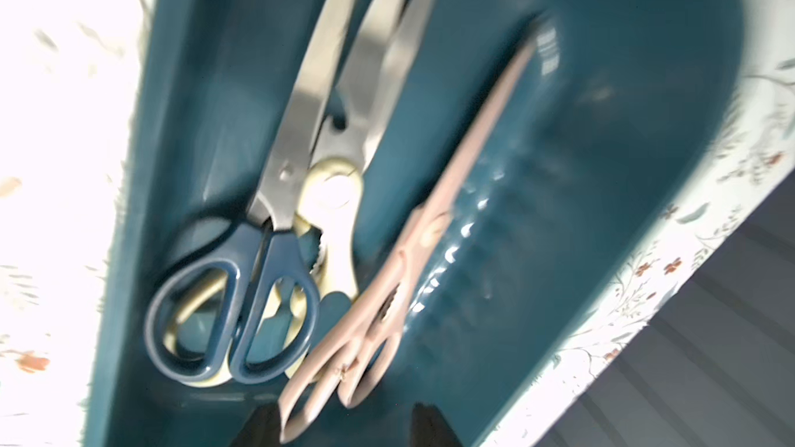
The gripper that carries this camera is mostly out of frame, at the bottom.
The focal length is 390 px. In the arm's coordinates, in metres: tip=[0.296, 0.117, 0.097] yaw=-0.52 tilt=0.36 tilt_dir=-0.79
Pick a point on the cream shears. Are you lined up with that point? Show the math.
Cream shears: at (334, 189)
Going straight down, the gripper lands at: (292, 245)
Gap right in the image ≈ 0.020 m
Gap up in the image ≈ 0.016 m
Image right, in the arm's axes = (cos(yaw), sin(yaw)) = (cos(-0.52), sin(-0.52)) = (0.868, -0.497)
Image up, in the arm's axes = (-sin(yaw), cos(yaw)) = (0.497, 0.868)
Move = gap right · image right + gap up · image up = 0.020 · (0.868, -0.497) + 0.016 · (0.497, 0.868) = (0.025, 0.004) m
Goal = tip + move = (0.296, 0.117) + (0.025, 0.004) = (0.321, 0.121) m
Distance to move = √(0.025² + 0.004²) = 0.025 m
Lined up (within 0.02 m)? 0.025 ≥ 0.02, so no
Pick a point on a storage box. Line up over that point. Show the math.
Storage box: at (657, 41)
Going straight down, the gripper lands at: (292, 245)
Gap right in the image ≈ 0.118 m
Gap up in the image ≈ 0.068 m
Image right, in the arm's axes = (cos(yaw), sin(yaw)) = (cos(-0.52), sin(-0.52)) = (0.868, -0.497)
Image up, in the arm's axes = (-sin(yaw), cos(yaw)) = (0.497, 0.868)
Move = gap right · image right + gap up · image up = 0.118 · (0.868, -0.497) + 0.068 · (0.497, 0.868) = (0.136, 0.000) m
Goal = tip + move = (0.296, 0.117) + (0.136, 0.000) = (0.432, 0.117) m
Distance to move = √(0.136² + 0.000²) = 0.136 m
Lined up already (within 0.02 m)? 0.136 ≥ 0.02, so no
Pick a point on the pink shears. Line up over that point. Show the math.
Pink shears: at (419, 228)
Going straight down, the gripper lands at: (292, 245)
Gap right in the image ≈ 0.057 m
Gap up in the image ≈ -0.008 m, after correcting for the viewing angle (in raw pixels, the point is above the landing spot)
Image right, in the arm's axes = (cos(yaw), sin(yaw)) = (cos(-0.52), sin(-0.52)) = (0.868, -0.497)
Image up, in the arm's axes = (-sin(yaw), cos(yaw)) = (0.497, 0.868)
Move = gap right · image right + gap up · image up = 0.057 · (0.868, -0.497) + (-0.008) · (0.497, 0.868) = (0.045, -0.035) m
Goal = tip + move = (0.296, 0.117) + (0.045, -0.035) = (0.341, 0.082) m
Distance to move = √(0.045² + (-0.035)²) = 0.057 m
Lined up already (within 0.02 m)? 0.057 ≥ 0.02, so no
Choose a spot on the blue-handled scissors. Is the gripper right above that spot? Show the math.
Blue-handled scissors: at (287, 163)
Going straight down, the gripper lands at: (292, 245)
Gap right in the image ≈ 0.001 m
Gap up in the image ≈ 0.030 m
Image right, in the arm's axes = (cos(yaw), sin(yaw)) = (cos(-0.52), sin(-0.52)) = (0.868, -0.497)
Image up, in the arm's axes = (-sin(yaw), cos(yaw)) = (0.497, 0.868)
Move = gap right · image right + gap up · image up = 0.001 · (0.868, -0.497) + 0.030 · (0.497, 0.868) = (0.016, 0.026) m
Goal = tip + move = (0.296, 0.117) + (0.016, 0.026) = (0.312, 0.143) m
Distance to move = √(0.016² + 0.026²) = 0.031 m
Lined up (within 0.02 m)? 0.031 ≥ 0.02, so no
